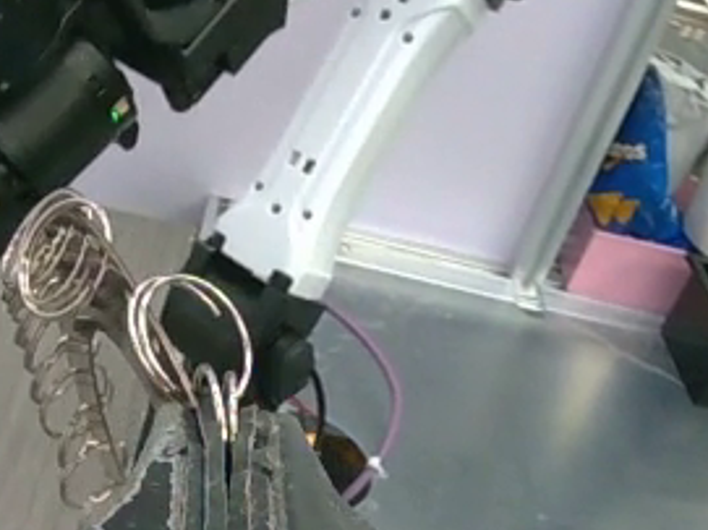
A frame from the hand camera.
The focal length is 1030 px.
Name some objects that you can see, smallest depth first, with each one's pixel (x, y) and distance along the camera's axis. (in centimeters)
blue plastic bag: [630, 194]; 86.5 cm
pink box: [599, 265]; 90.2 cm

